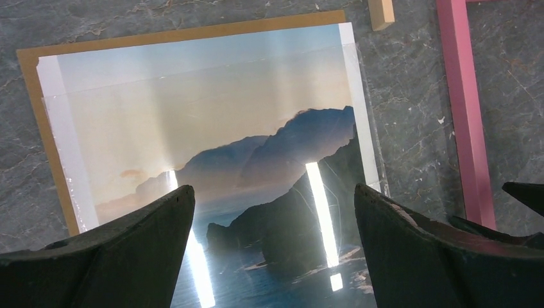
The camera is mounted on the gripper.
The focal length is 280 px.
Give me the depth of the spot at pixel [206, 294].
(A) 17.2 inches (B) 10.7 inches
B

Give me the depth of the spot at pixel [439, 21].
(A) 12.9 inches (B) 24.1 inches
A

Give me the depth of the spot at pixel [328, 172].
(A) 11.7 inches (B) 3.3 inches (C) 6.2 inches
A

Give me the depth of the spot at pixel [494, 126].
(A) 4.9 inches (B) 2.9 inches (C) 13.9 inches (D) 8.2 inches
C

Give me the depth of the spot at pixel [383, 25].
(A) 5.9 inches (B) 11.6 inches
B

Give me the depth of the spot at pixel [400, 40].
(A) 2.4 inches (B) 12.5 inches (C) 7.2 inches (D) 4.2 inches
B

